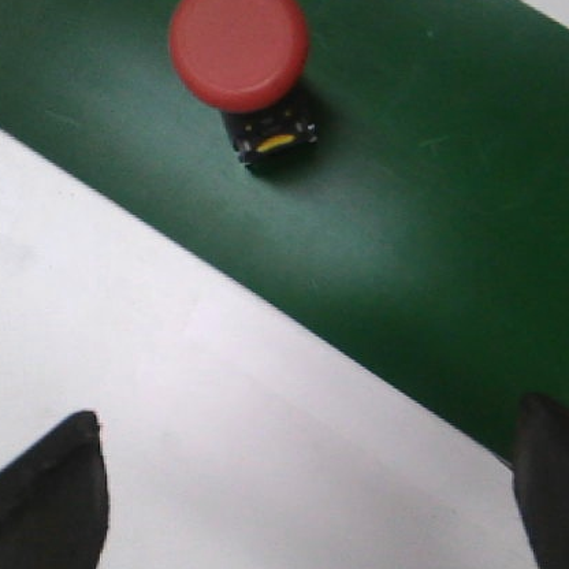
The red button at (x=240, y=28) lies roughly 118 mm from the fingertips.
